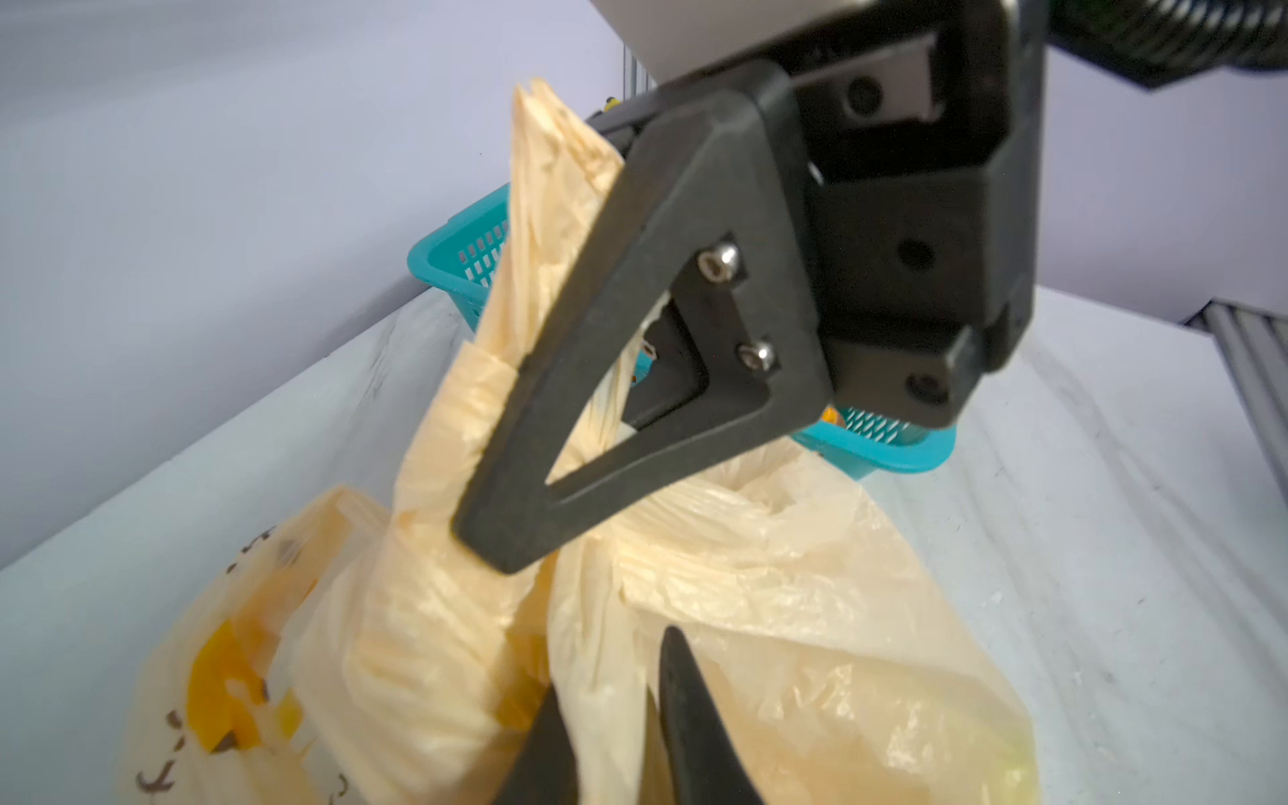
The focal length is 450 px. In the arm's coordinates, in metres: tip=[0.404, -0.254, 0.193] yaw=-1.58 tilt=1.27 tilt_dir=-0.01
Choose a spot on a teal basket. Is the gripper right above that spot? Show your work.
Teal basket: pixel (467, 247)
Where the gripper would land: (629, 658)
Error right in the image ≈ -0.125 m
Error up in the image ≈ 0.296 m
Image right, in the arm's axes = (cos(yaw), sin(yaw)) = (cos(-1.58), sin(-1.58)) = (-0.009, -1.000)
Image up, in the arm's axes = (-sin(yaw), cos(yaw)) = (1.000, -0.009)
Move = error right × image right + error up × image up = -0.125 × (-0.009, -1.000) + 0.296 × (1.000, -0.009) = (0.297, 0.122) m
New position = tip + move = (0.404, -0.254) + (0.297, 0.122) = (0.701, -0.132) m
Length of the move = √(0.297² + 0.122²) = 0.321 m
Lined up (within 0.02 m)? 0.321 ≥ 0.02, so no
